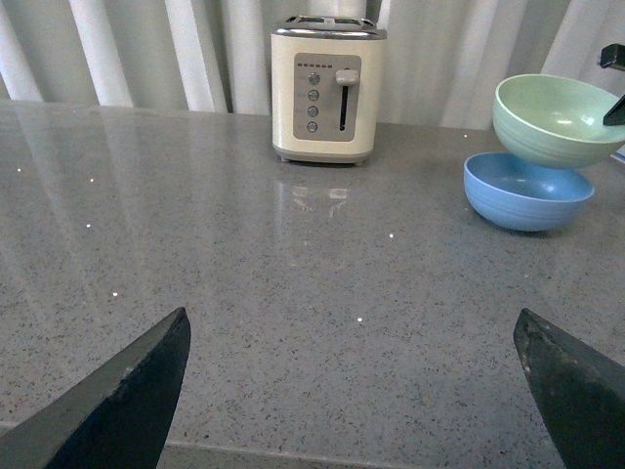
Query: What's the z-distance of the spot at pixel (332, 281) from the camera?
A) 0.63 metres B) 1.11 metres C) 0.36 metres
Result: C
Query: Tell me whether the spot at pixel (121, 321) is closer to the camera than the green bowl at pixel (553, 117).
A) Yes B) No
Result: A
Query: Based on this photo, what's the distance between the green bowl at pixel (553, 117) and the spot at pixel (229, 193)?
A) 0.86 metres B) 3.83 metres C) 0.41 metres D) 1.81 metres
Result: C
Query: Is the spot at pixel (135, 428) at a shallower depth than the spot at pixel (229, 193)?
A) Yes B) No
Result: A
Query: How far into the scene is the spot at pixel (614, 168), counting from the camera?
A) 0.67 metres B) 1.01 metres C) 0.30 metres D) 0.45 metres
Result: A
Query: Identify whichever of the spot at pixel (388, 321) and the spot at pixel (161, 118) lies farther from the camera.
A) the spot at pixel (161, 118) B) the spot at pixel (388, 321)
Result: A
